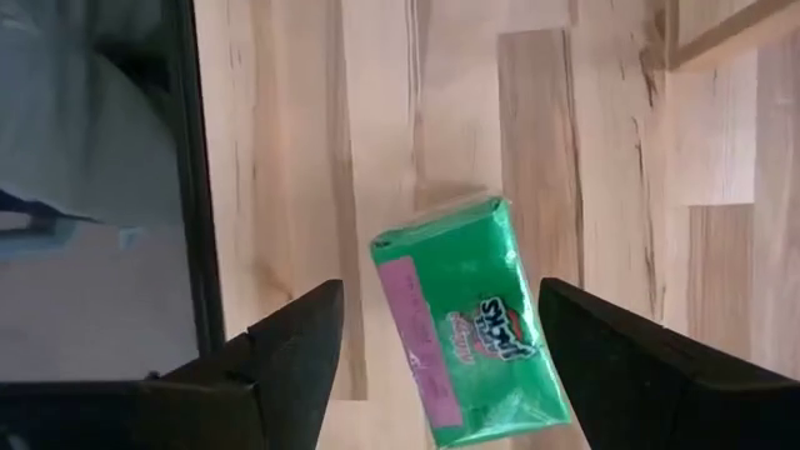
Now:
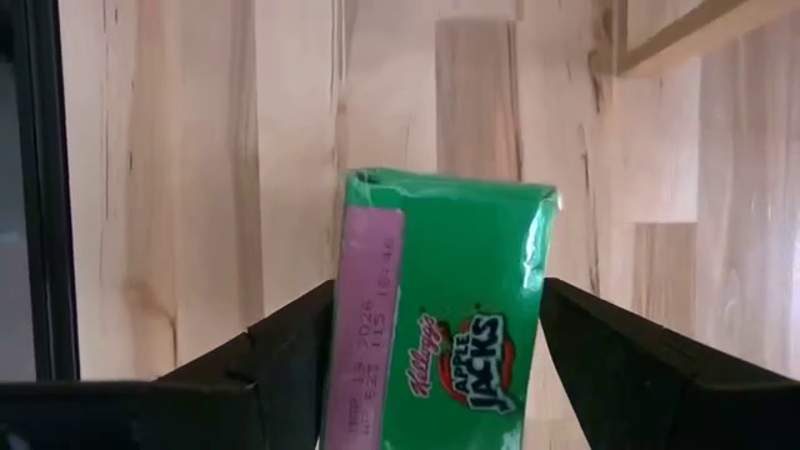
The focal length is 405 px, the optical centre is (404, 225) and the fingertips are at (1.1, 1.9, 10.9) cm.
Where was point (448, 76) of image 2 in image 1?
[509, 83]
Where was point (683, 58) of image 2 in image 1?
[739, 50]
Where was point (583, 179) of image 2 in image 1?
[637, 166]
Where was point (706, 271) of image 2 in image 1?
[765, 247]
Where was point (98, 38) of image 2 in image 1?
[227, 78]
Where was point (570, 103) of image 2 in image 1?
[624, 98]
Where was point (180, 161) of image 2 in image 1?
[291, 169]
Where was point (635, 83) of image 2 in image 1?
[688, 76]
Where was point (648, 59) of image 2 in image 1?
[701, 54]
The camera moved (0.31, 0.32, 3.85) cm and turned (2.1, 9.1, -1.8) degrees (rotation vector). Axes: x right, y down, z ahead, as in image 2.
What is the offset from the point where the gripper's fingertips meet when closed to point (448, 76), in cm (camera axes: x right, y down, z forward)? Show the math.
Match in image 1: (509, 83)
Lens distortion: small
Corrected for the turn = (509, 83) rotated by (-2.1, -9.1, 1.8) degrees = (446, 105)
Parallax in y = 105 - 76 = 29 px
Pixels from centre = 105 - 225 = -120 px
Depth = (focal length × move down - pixels from centre × move ahead) / parallax = (405 × 0.32 - (-120) × 3.85) / 29 = (129.6 - (-462)) / 29 = 591.6 / 29 = 20.4 cm
Right of the camera = (x - centre x) × depth / focal length = (448 - 404) × 20.4 / 405 = 2.2 cm
Down from the camera = (y - centre y) × depth / focal length = (76 - 225) × 20.4 / 405 = -7.5 cm
Offset = (right, down, depth) - fingertips = (2.2, -7.5, 20.4) - (1.1, 1.9, 10.9) = (1.1, -9.4, 9.5) cm
Is that point where the fingertips would close? no
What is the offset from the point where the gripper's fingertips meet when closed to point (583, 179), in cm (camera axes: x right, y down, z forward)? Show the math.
Match in image 1: (637, 166)
Lens distortion: small
Corrected for the turn = (637, 166) rotated by (-2.1, -9.1, 1.8) degrees = (559, 191)
Parallax in x = 559 - 583 = -24 px
Pixels from centre = 559 - 404 = 155 px
Depth = (focal length × move right - pixels from centre × move ahead) / parallax = (405 × 0.31 - 155 × 3.85) / (-24) = (125.55 - 596.75) / (-24) = -471.2 / (-24) = 19.6 cm
Right of the camera = (x - centre x) × depth / focal length = (583 - 404) × 19.6 / 405 = 8.7 cm
Down from the camera = (y - centre y) × depth / focal length = (179 - 225) × 19.6 / 405 = -2.2 cm
Offset = (right, down, depth) - fingertips = (8.7, -2.2, 19.6) - (1.1, 1.9, 10.9) = (7.6, -4.1, 8.7) cm
Is that point where the fingertips would close? no
